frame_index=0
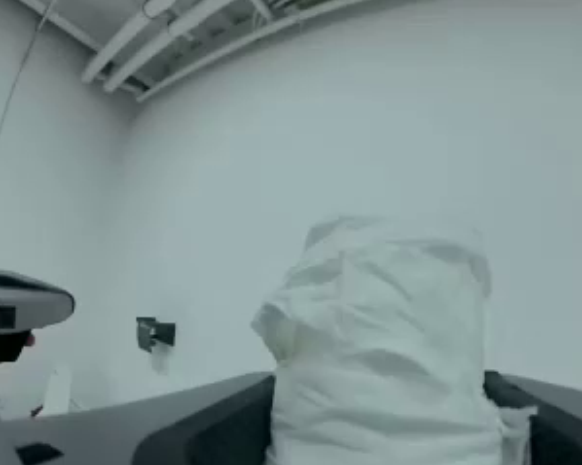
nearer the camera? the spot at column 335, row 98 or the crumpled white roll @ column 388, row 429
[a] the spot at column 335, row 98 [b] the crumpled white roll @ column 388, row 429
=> b
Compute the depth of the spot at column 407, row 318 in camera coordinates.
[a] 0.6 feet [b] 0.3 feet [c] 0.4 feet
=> b
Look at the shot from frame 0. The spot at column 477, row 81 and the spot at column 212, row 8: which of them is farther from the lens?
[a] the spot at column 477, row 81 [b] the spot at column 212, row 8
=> b
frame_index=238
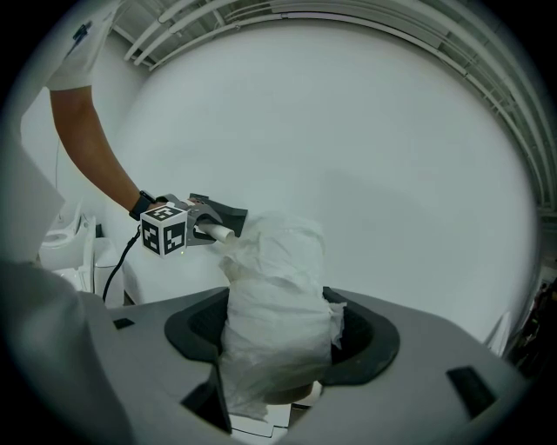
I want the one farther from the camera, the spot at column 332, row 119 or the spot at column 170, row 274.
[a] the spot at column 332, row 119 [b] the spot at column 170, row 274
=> b
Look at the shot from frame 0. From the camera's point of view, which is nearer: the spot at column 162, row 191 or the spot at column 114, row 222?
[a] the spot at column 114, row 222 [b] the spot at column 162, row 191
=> b
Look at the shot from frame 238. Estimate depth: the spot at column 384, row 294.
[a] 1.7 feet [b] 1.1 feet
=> b
